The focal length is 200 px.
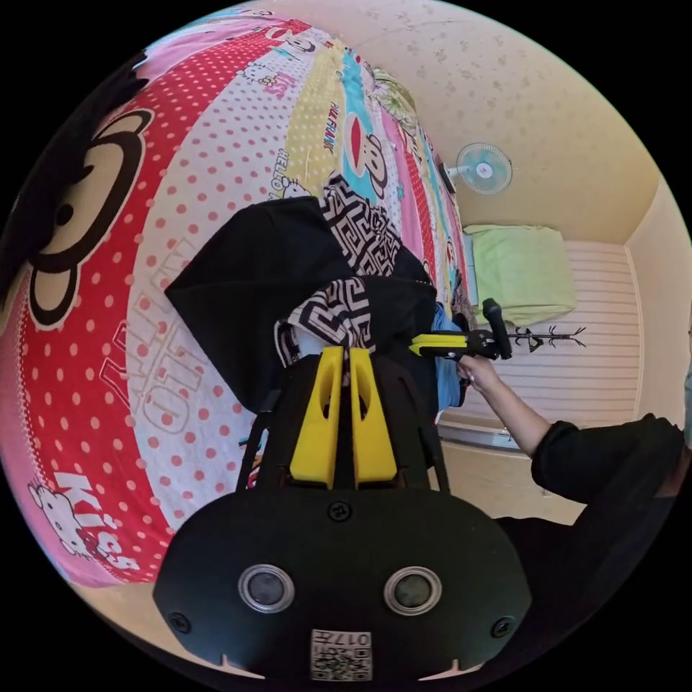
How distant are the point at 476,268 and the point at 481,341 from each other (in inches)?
63.52

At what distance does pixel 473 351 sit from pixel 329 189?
336 millimetres

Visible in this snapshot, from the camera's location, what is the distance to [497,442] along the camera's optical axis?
4.294ft

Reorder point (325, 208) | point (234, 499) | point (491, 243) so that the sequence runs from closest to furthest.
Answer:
point (234, 499), point (325, 208), point (491, 243)

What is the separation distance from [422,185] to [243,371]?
69.2cm

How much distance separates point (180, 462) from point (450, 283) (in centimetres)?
75.6

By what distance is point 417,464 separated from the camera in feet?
0.209

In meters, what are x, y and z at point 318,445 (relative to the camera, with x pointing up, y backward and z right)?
(-0.034, -0.070, -0.011)

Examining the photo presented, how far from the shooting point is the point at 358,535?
0.040 m

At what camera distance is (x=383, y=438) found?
2.87 inches

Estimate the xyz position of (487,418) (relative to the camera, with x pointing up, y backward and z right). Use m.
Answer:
(-0.722, -1.902, 1.541)

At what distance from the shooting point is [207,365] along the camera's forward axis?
111mm

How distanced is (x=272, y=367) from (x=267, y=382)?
11 millimetres

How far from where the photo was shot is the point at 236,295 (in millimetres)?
113

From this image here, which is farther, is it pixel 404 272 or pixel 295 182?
pixel 404 272

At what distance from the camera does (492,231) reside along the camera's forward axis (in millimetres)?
1356

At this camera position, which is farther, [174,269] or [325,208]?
[325,208]

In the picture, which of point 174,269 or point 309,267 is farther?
point 309,267

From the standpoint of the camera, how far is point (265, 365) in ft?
0.438

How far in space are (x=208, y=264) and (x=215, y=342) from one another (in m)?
0.049

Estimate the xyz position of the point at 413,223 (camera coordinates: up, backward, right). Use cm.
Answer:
(29.1, -38.9, 14.4)

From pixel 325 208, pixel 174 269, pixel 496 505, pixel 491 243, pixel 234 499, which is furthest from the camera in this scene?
pixel 491 243

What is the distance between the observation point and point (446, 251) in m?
0.608
